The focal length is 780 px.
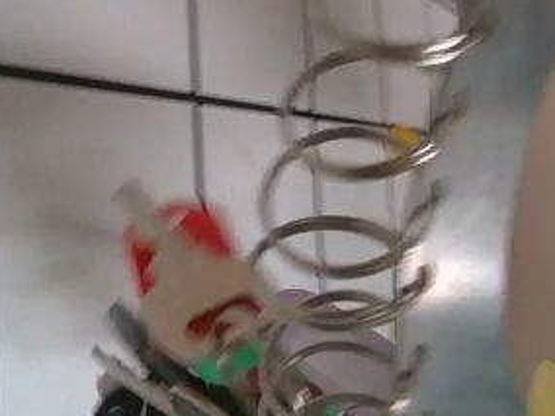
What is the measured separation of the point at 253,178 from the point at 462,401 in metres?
0.206

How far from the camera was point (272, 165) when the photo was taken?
329 mm

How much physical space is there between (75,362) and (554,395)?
15.6cm

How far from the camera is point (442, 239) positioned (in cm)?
10.6

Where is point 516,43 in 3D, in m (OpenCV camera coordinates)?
(0.032, -0.022, 0.106)

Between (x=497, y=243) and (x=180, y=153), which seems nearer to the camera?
(x=497, y=243)

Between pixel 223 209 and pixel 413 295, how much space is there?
191 millimetres

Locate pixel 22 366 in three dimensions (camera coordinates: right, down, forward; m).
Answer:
(-0.067, 0.041, 0.203)

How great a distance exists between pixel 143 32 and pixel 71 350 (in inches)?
4.14

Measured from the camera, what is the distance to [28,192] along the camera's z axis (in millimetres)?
205

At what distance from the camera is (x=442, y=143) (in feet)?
0.335

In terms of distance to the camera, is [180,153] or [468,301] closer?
[468,301]

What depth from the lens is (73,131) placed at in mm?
221

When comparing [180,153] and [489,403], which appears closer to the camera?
[489,403]

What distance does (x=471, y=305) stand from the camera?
112 mm

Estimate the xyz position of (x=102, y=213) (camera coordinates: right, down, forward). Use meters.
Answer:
(-0.053, 0.002, 0.233)

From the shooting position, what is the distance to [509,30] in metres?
0.104

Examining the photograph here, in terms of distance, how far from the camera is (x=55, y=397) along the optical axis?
0.214m

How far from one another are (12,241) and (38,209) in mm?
12

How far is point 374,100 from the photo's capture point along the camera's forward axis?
0.440m

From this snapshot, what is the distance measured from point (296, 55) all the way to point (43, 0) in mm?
163
